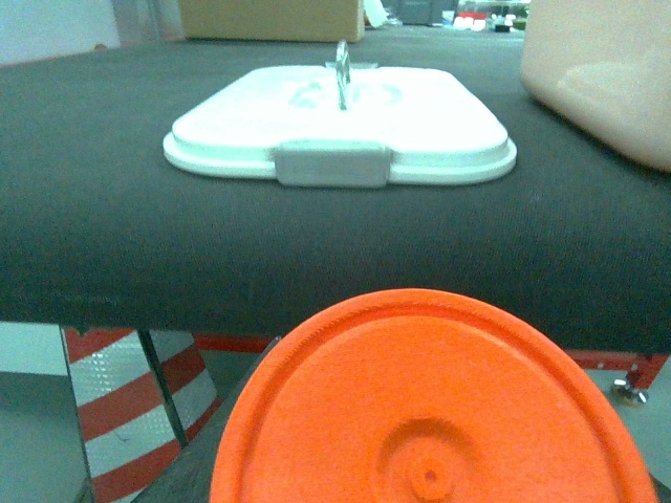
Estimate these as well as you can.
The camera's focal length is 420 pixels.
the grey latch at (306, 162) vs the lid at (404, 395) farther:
grey latch
